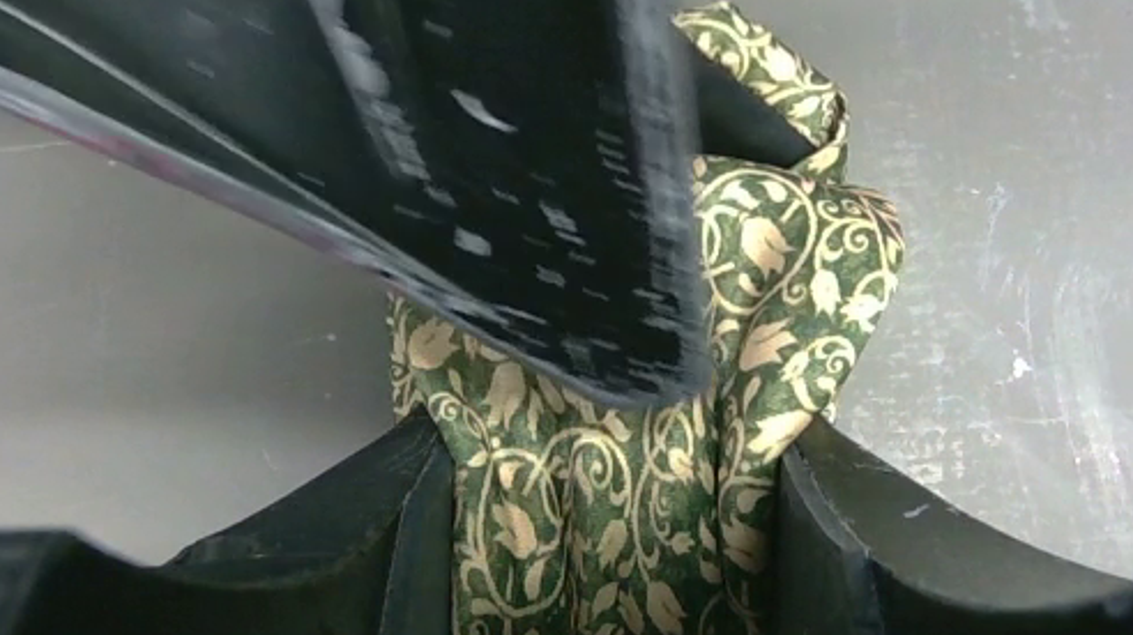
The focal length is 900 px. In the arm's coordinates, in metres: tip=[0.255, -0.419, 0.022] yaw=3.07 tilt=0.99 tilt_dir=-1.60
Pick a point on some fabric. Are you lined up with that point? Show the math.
Fabric: at (613, 530)
Where the gripper would land, going straight down: (618, 381)
Offset right in the picture ≈ 0.004 m
Offset up in the picture ≈ -0.017 m
Picture right, in the arm's axes = (cos(yaw), sin(yaw)) = (cos(3.07), sin(3.07)) = (-0.997, 0.072)
Picture up, in the arm's axes = (-sin(yaw), cos(yaw)) = (-0.072, -0.997)
Move = offset right × picture right + offset up × picture up = 0.004 × (-0.997, 0.072) + (-0.017) × (-0.072, -0.997) = (-0.003, 0.017) m
Goal = tip + move = (0.255, -0.419) + (-0.003, 0.017) = (0.252, -0.402) m
Distance to move = √((-0.003)² + 0.017²) = 0.017 m
Lined up (within 0.02 m)? 0.017 < 0.02, so yes
